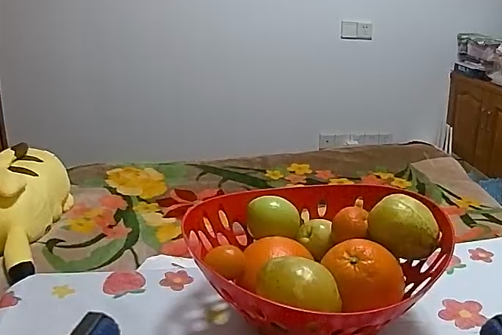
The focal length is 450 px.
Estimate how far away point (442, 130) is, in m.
2.573
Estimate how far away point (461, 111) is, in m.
2.365
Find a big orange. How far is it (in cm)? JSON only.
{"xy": [364, 275], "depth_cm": 36.2}
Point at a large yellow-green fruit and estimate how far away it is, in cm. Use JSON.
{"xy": [403, 226], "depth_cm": 39.2}
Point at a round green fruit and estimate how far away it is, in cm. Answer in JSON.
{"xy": [272, 217], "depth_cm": 45.5}
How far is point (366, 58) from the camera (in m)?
2.303
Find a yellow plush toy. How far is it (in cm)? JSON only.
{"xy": [11, 208], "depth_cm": 86.3}
